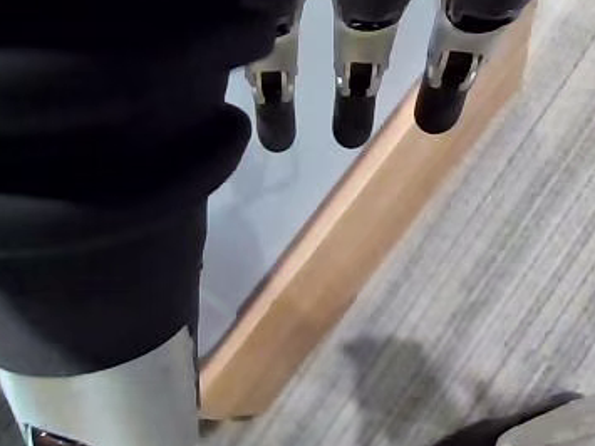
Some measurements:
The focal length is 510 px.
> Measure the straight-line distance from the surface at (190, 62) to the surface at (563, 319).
57.7 centimeters
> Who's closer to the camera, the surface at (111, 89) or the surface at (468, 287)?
The surface at (111, 89)
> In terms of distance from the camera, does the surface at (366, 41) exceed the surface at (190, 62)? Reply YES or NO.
YES
